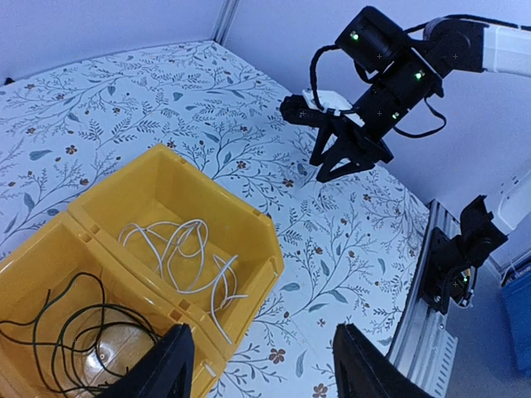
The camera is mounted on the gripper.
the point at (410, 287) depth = 38.9 cm
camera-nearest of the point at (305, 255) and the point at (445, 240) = The point at (305, 255)
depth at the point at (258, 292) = 25.6 cm
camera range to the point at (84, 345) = 18.7 cm
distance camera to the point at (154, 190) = 30.4 cm
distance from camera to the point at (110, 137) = 35.0 cm
